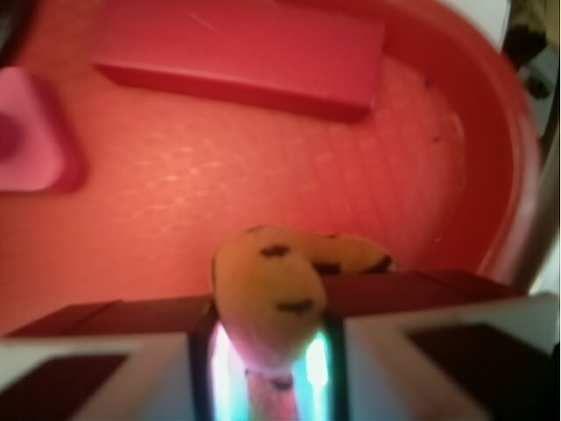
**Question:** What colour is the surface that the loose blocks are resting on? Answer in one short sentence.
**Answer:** It is red, with an orange tint in places.

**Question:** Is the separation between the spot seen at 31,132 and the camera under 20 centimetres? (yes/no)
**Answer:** Yes

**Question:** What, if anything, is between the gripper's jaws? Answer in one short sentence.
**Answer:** A small, rounded object with dark markings is between the jaws.

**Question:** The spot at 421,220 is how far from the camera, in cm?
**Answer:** 10.1 centimetres

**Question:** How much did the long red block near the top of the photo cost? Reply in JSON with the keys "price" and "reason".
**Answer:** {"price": null, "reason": "The photo doesn't show what the block cost."}

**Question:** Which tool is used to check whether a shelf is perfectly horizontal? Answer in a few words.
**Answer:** A spirit level.

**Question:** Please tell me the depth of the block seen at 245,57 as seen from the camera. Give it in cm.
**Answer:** 8.7 centimetres

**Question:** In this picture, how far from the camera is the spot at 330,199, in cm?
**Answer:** 10.2 centimetres

